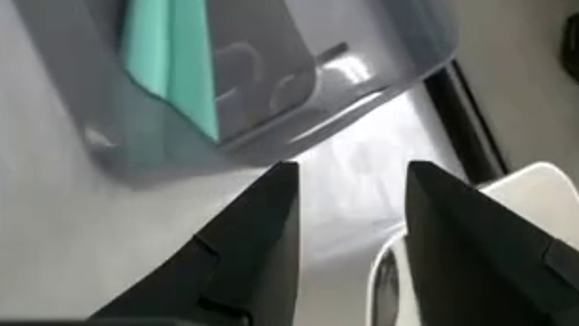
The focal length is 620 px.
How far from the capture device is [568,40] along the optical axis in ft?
7.285

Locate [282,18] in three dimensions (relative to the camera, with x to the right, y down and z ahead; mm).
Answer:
(-3, -71, 299)

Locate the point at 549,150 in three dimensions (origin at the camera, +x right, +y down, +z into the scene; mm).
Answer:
(849, -41, 1996)

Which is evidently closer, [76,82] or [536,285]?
[536,285]

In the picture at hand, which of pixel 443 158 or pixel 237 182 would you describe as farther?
pixel 443 158

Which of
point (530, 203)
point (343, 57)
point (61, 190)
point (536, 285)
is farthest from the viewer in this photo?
point (343, 57)

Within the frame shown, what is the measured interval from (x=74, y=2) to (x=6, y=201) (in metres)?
0.080

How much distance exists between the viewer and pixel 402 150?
0.330 metres

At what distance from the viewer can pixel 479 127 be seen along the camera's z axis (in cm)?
35.0

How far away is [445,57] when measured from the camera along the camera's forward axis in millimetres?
328

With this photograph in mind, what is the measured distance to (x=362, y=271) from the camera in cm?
20.1

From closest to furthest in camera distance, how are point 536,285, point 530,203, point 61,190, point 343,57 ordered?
point 536,285
point 61,190
point 530,203
point 343,57

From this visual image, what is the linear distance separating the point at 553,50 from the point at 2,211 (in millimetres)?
2270

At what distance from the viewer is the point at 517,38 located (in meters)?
2.051

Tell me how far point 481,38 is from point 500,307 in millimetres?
1988

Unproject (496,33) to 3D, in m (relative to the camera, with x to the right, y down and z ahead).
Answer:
(0.684, -0.427, 1.986)

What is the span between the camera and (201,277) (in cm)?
6.7

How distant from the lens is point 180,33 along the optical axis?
0.794ft

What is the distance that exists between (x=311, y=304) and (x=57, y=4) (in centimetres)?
14.6

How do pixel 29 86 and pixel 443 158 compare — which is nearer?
pixel 29 86

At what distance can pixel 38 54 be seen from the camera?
22.9cm

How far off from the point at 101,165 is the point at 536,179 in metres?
0.175

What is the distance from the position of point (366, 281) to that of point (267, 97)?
114 mm
